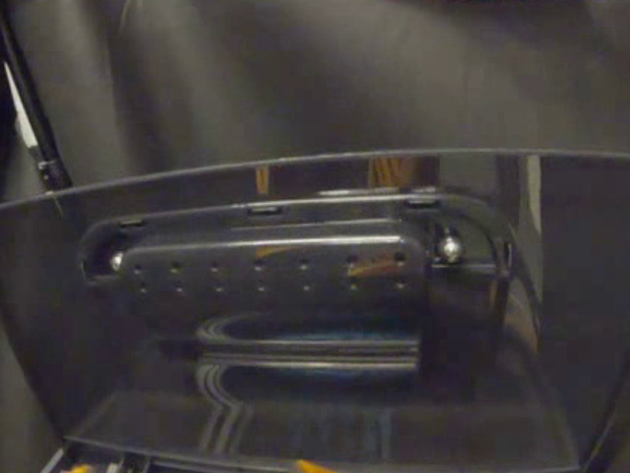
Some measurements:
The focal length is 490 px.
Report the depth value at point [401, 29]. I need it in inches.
Close to 14.0 inches.
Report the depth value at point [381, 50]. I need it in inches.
Close to 14.4 inches.
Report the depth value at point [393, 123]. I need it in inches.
Close to 15.4 inches.
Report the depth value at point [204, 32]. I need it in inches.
Close to 14.8 inches.
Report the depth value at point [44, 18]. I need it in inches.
Close to 13.5 inches.
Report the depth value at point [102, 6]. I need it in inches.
Close to 13.8 inches.
